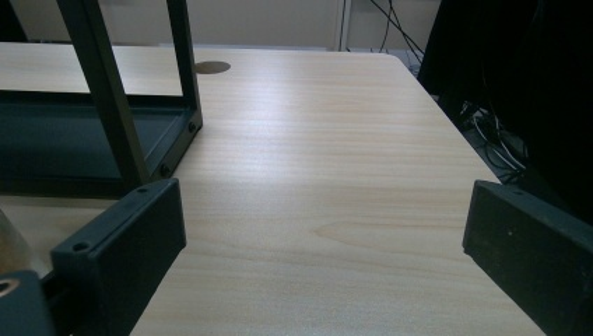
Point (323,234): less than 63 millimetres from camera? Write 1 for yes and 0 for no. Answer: 0
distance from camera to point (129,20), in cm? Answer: 81.8 centimetres
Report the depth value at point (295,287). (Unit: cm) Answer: 10.3 centimetres
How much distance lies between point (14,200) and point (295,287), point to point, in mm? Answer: 128 millimetres
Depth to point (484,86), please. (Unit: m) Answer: 0.584 metres
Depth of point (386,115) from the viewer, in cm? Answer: 20.5 centimetres
